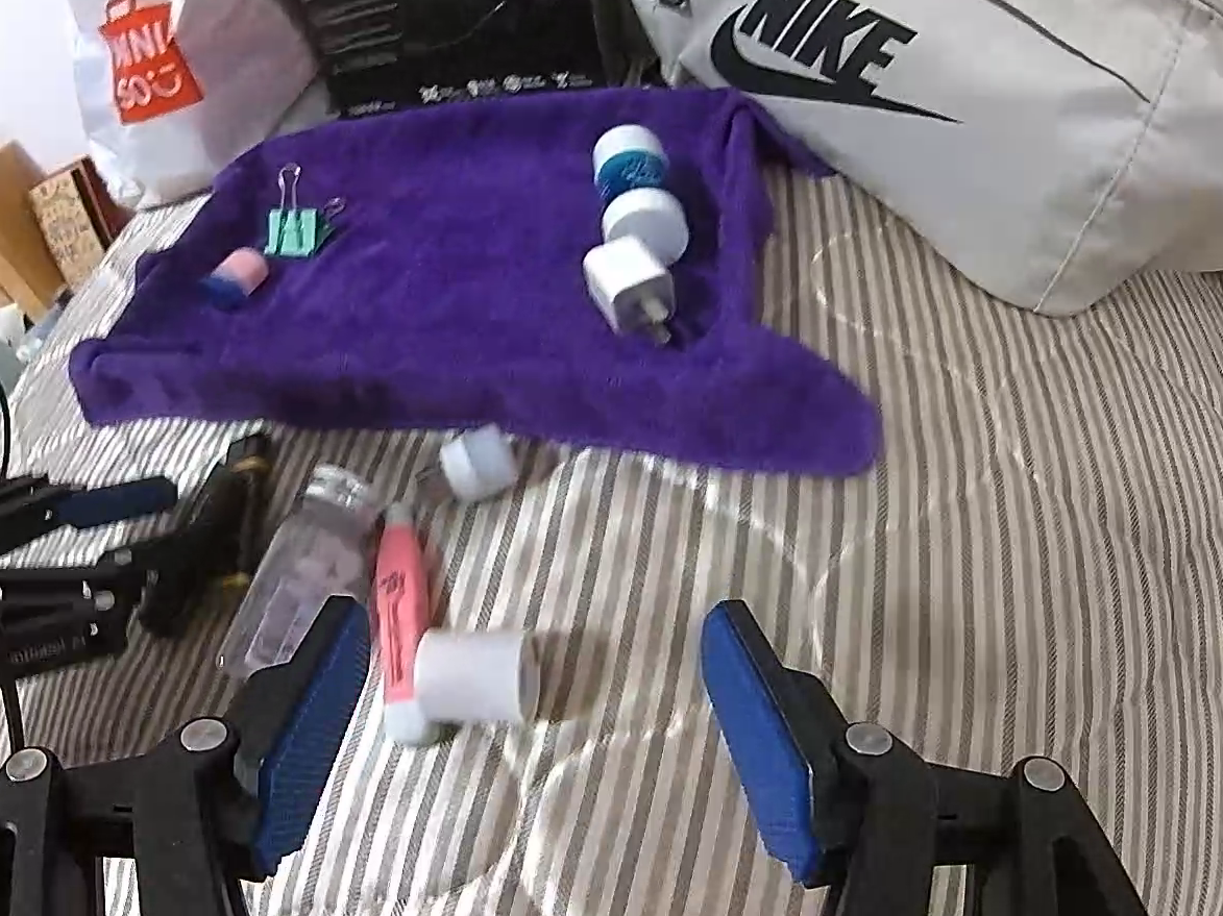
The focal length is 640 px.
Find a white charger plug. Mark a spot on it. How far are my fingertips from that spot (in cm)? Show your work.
Where the fingertips would meet: pixel (541, 623), depth ≈ 12.9 cm
White charger plug: pixel (630, 289), depth ≈ 23.3 cm
Forward = object depth - fingertip depth = 23.3 - 12.9 = 10.4 cm
Right of the fingertips ≈ 3.4 cm
Down from the fingertips ≈ -9.5 cm
Distance = √(forward² + right² + down²) = √(10.4² + 3.4² + (-9.5)²) = 14.5 cm
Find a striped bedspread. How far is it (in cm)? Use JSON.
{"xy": [1053, 594], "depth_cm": 15.8}
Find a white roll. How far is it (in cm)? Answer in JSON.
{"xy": [468, 679], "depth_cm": 17.0}
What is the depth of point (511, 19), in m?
0.344
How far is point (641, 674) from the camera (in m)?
0.184
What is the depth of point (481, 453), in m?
0.218
